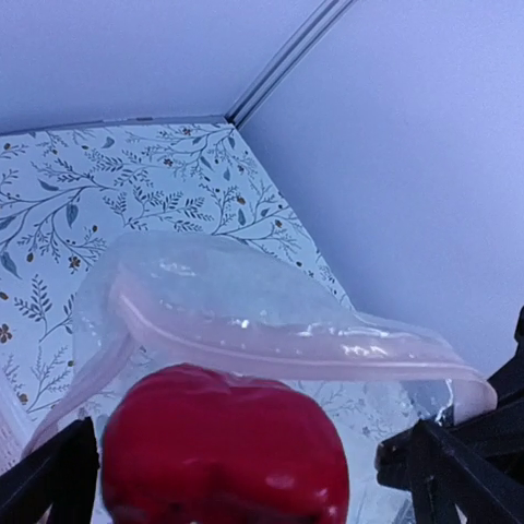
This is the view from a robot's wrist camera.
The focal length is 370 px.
lateral gap to the red pepper seen at (x=205, y=447):
left 1.1 cm
